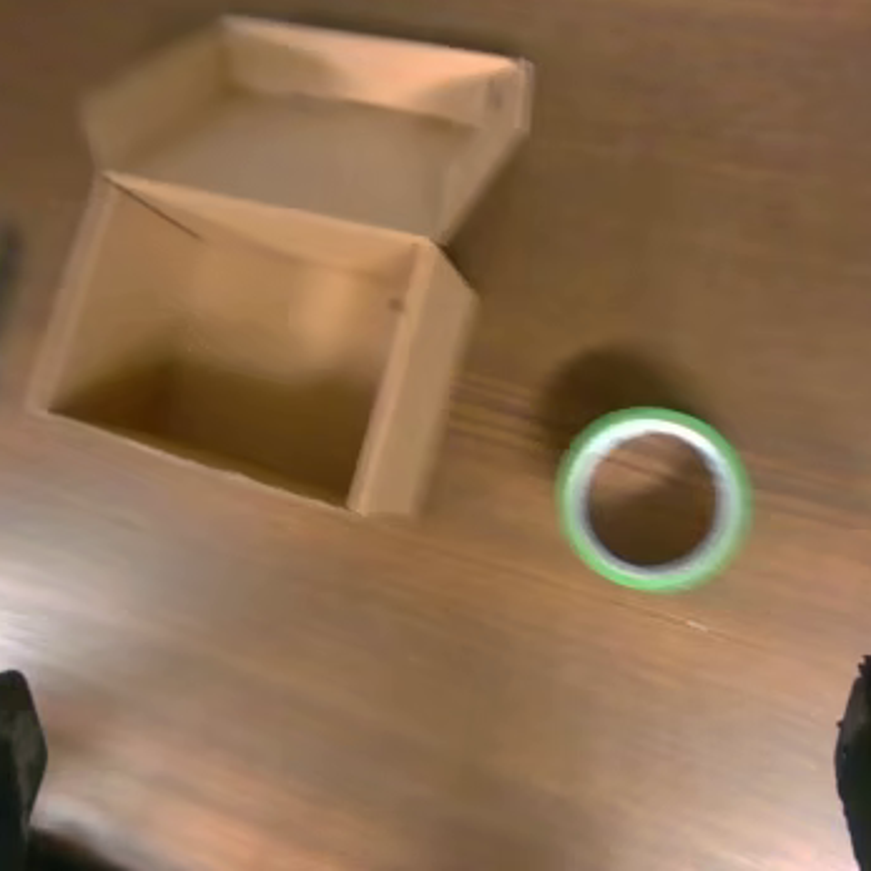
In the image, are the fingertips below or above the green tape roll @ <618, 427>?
below

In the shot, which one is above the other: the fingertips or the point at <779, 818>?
the fingertips

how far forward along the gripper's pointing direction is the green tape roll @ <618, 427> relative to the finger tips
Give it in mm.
about 297 mm

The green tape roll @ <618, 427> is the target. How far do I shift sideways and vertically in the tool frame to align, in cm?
right by 8.6 cm / down by 10.2 cm

